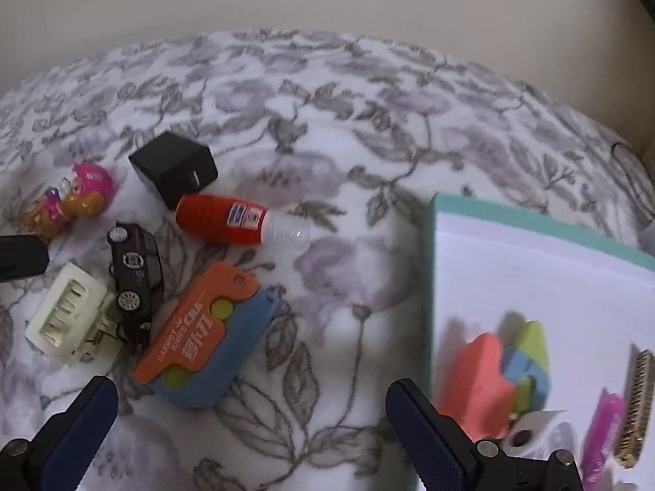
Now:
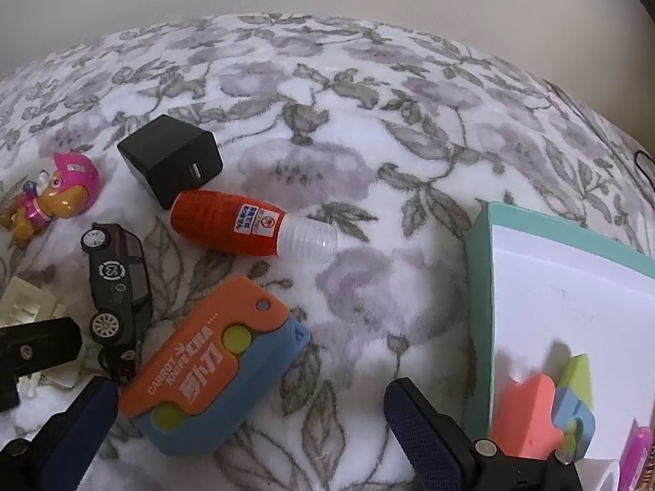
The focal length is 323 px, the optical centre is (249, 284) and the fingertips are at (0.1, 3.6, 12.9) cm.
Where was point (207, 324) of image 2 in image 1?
[198, 300]
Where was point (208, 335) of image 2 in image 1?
[199, 308]
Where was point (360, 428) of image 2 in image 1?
[331, 380]
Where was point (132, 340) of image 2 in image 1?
[148, 314]
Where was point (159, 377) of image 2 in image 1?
[165, 346]
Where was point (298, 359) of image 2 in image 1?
[278, 324]
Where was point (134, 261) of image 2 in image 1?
[150, 253]
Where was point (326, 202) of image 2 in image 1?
[303, 200]
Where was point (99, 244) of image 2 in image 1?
[122, 239]
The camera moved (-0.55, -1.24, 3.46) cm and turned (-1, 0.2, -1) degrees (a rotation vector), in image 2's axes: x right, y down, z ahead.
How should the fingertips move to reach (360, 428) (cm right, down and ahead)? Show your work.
Match in image 1: (331, 380)
Lens distortion: too large to triangulate
Depth by eye ≈ 11.0 cm
Right of the camera ≈ 4.3 cm
Down from the camera ≈ 5.5 cm
Offset = (right, down, depth) - fingertips = (4.3, 5.5, 11.0) - (0.1, 3.6, 12.9) = (4.2, 1.9, -1.9) cm
If I closed now, would that point be between the fingertips? maybe
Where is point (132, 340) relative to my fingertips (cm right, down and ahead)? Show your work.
Match in image 1: (148, 314)
Lens distortion: too large to triangulate
Depth by eye ≈ 11.6 cm
Right of the camera ≈ -4.4 cm
Down from the camera ≈ 2.1 cm
Offset = (right, down, depth) - fingertips = (-4.4, 2.1, 11.6) - (0.1, 3.6, 12.9) = (-4.5, -1.5, -1.3) cm
If I closed now, would that point be between the fingertips? no
